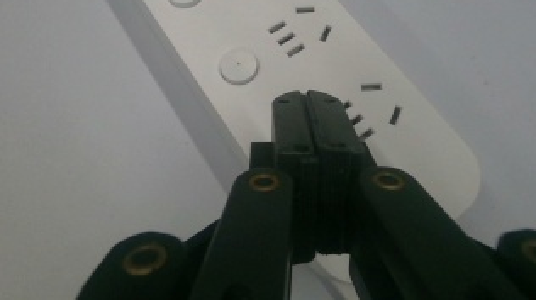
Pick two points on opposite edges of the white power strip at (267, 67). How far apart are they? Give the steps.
Physical span ≈ 6.9 cm
Endpoints: (214, 115), (339, 4)
Span in pixels = √((339 - 214)² + (115 - 4)²) = 167 px
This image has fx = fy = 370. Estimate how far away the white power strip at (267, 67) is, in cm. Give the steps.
Depth = focal length × physical span / span in pixels = 370 × 6.9 / 167 = 15.3 cm
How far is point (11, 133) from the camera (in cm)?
16.4
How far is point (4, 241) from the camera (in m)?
0.146
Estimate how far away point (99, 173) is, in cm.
15.7
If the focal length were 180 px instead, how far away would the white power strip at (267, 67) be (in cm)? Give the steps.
Depth = focal length × physical span / span in pixels = 180 × 6.9 / 167 = 7.4 cm
